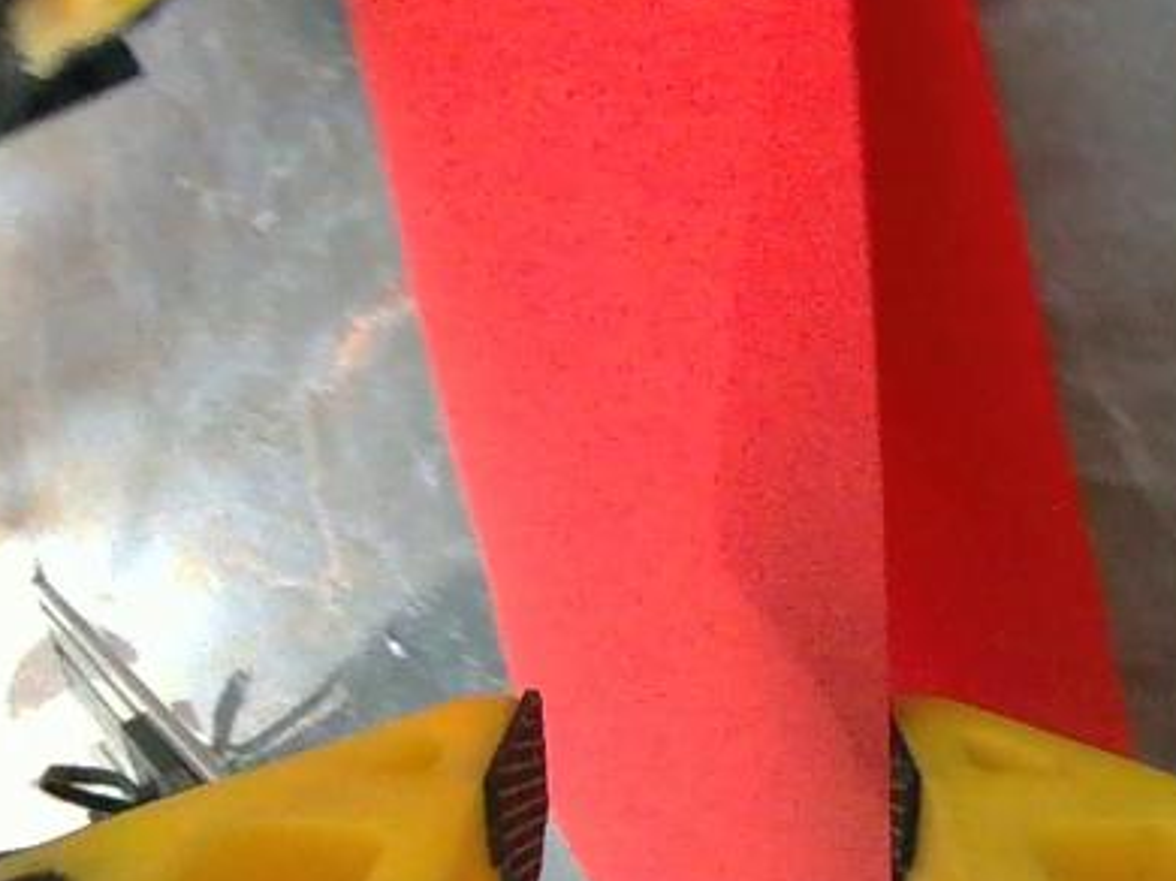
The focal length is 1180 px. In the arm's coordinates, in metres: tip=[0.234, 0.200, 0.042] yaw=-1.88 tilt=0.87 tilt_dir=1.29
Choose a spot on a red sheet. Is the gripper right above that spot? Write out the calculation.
Red sheet: pixel (740, 375)
Spot straight below the gripper: (904, 617)
Offset right in the picture ≈ -0.023 m
Offset up in the picture ≈ 0.016 m
Picture right, in the arm's axes = (cos(yaw), sin(yaw)) = (cos(-1.88), sin(-1.88)) = (-0.304, -0.953)
Picture up, in the arm's axes = (-sin(yaw), cos(yaw)) = (0.953, -0.304)
Move = offset right × picture right + offset up × picture up = -0.023 × (-0.304, -0.953) + 0.016 × (0.953, -0.304) = (0.022, 0.017) m
Target = tip + move = (0.234, 0.200) + (0.022, 0.017) = (0.256, 0.217) m
Length of the move = √(0.022² + 0.017²) = 0.028 m
Lined up (within 0.02 m)? 0.028 ≥ 0.02, so no
